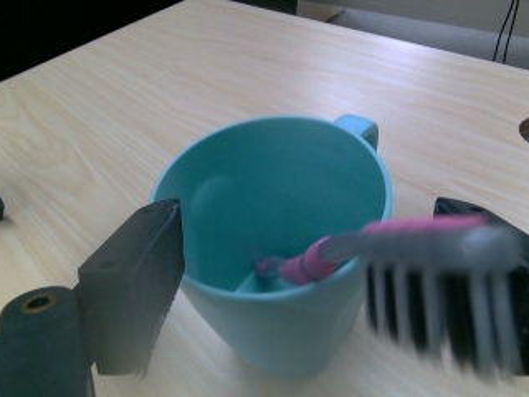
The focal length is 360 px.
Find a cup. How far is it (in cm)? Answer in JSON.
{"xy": [278, 184], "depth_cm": 18.0}
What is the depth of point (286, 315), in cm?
10.7
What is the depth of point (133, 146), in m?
0.331
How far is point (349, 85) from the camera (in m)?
0.356
